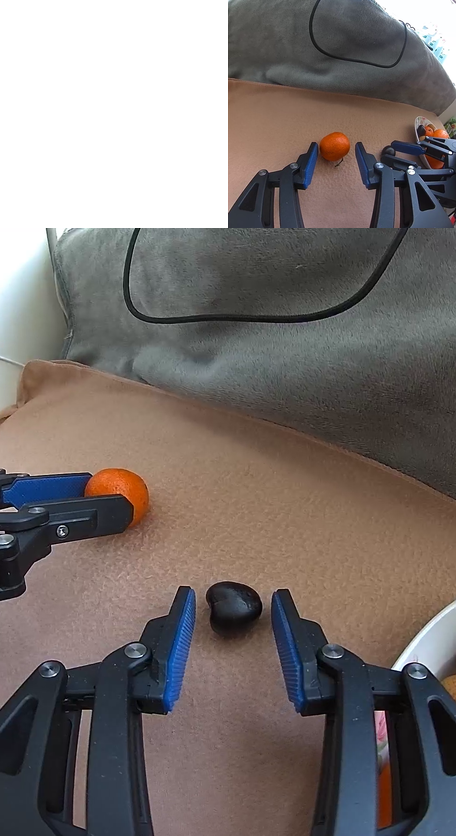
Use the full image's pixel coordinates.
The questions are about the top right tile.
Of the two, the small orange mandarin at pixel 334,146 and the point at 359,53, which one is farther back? The more distant is the point at 359,53.
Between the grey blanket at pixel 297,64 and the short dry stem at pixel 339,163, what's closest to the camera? The short dry stem, it seems.
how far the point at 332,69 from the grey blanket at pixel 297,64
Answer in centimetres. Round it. My estimate is 6 cm.
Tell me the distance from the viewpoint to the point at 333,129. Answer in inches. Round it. I'd say 6 in.
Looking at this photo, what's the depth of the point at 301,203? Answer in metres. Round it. It's roughly 0.08 m from the lens.
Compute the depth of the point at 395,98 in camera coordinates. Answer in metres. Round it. 0.24 m from the camera.
